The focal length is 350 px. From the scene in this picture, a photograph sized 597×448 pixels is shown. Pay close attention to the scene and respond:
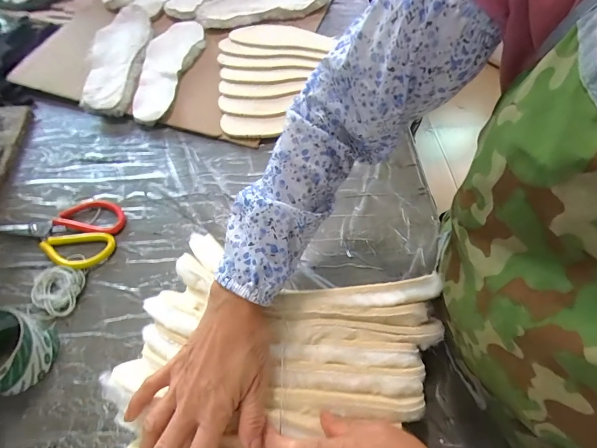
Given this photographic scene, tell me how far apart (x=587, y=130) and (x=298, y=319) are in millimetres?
259

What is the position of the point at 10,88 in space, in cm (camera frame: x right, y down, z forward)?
(-51.6, -24.3, 62.3)

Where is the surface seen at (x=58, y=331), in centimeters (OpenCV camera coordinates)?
(-28.9, 12.9, 41.8)

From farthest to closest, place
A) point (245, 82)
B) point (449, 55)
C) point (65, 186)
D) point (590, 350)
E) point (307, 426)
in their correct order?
point (245, 82) > point (65, 186) > point (307, 426) > point (449, 55) > point (590, 350)

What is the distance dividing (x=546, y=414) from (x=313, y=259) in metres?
0.290

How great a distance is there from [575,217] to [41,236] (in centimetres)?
57.2

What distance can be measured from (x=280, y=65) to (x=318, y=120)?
41.1 centimetres

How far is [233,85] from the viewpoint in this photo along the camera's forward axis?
1.998 ft

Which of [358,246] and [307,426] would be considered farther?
[358,246]

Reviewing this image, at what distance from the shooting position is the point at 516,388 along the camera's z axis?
0.232 meters

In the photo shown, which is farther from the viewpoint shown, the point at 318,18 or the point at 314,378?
the point at 318,18

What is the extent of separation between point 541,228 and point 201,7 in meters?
0.755

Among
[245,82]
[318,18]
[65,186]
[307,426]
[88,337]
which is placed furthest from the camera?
[318,18]

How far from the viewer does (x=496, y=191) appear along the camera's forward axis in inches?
8.28

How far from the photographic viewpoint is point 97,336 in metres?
0.415

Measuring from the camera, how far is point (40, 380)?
15.37 inches

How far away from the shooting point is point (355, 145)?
327 mm

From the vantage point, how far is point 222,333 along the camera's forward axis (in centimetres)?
28.3

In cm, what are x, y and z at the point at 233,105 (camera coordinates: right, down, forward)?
(-11.0, -20.2, 59.2)

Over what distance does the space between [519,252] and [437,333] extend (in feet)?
0.548

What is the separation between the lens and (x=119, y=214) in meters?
0.504

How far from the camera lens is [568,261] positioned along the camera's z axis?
183 mm

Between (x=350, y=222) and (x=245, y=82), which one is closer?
(x=350, y=222)
